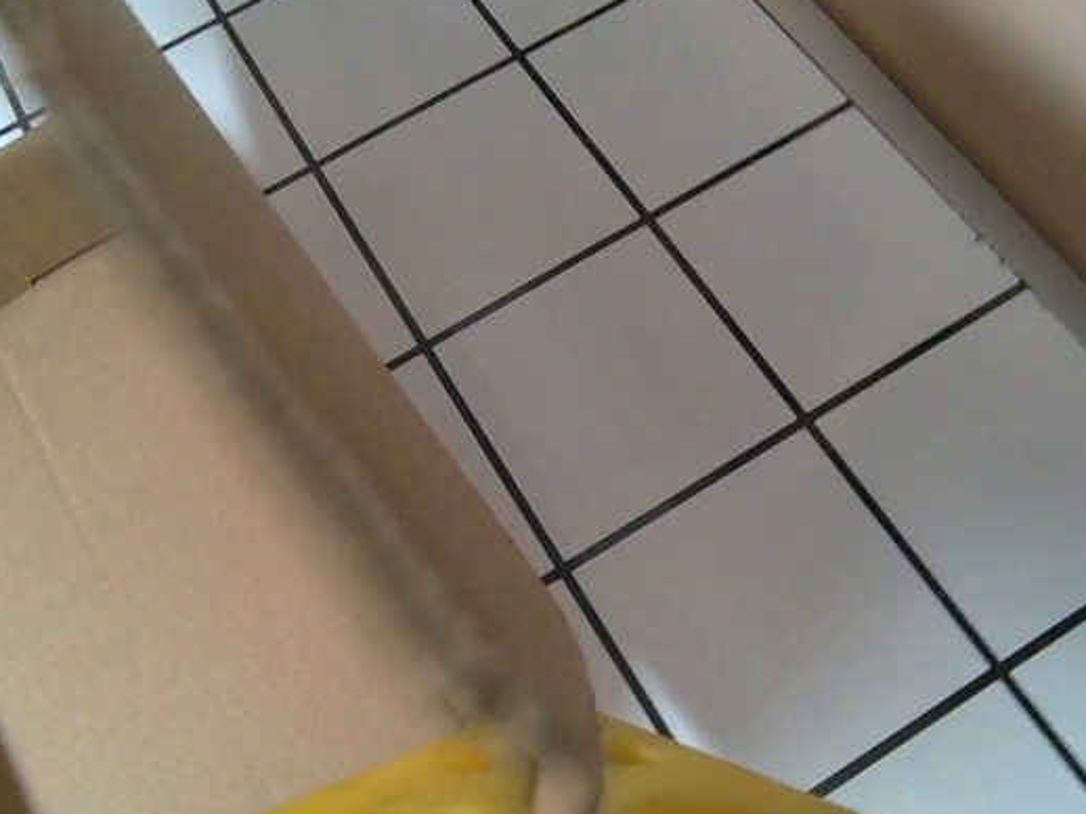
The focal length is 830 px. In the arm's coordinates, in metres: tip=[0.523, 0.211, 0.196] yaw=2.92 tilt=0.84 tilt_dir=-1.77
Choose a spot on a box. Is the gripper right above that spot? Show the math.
Box: pixel (124, 651)
Going straight down, the gripper lands at: (563, 769)
Gap right in the image ≈ -0.150 m
Gap up in the image ≈ 0.040 m
Image right, in the arm's axes = (cos(yaw), sin(yaw)) = (cos(2.92), sin(2.92)) = (-0.976, 0.220)
Image up, in the arm's axes = (-sin(yaw), cos(yaw)) = (-0.220, -0.976)
Move = gap right · image right + gap up · image up = -0.150 · (-0.976, 0.220) + 0.040 · (-0.220, -0.976) = (0.138, -0.072) m
New position = tip + move = (0.523, 0.211) + (0.138, -0.072) = (0.661, 0.139) m
Length of the move = √(0.138² + (-0.072)²) = 0.156 m
Lined up (within 0.02 m)? 0.156 ≥ 0.02, so no
